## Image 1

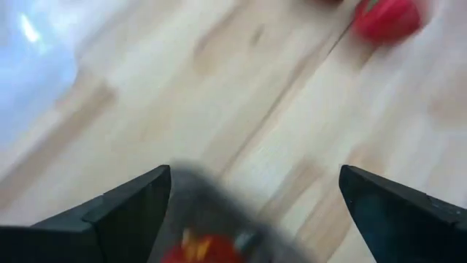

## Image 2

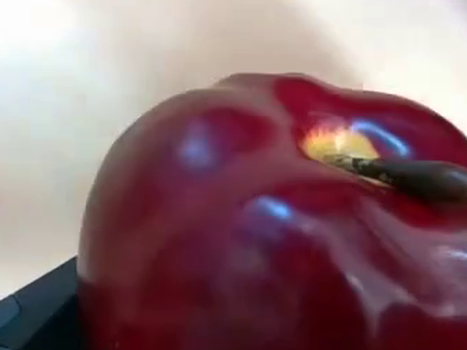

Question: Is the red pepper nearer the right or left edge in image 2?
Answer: right

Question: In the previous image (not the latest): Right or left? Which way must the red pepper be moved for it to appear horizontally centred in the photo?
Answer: left

